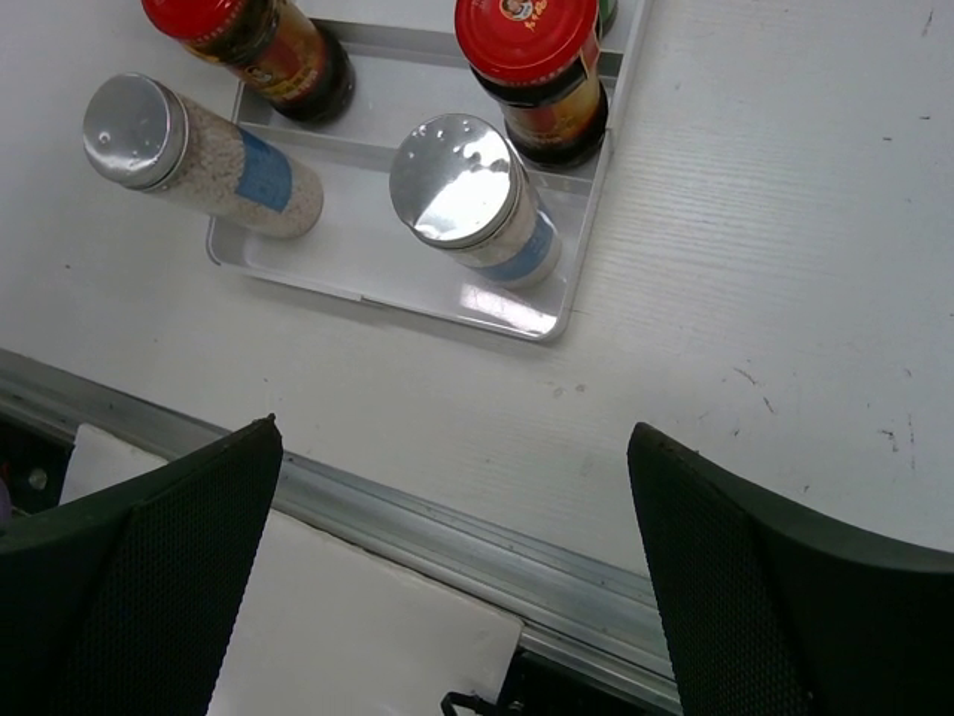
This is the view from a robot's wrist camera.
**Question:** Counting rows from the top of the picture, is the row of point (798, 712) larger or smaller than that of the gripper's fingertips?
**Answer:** larger

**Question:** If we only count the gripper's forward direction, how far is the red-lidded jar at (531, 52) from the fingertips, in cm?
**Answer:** about 19.2 cm

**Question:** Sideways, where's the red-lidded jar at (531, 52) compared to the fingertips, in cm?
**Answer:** 2.9 cm right

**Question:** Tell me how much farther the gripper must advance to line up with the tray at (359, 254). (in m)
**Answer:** about 0.255 m

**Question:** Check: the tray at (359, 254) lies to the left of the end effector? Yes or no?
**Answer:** yes

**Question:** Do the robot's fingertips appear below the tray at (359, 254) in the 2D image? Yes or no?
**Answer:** yes

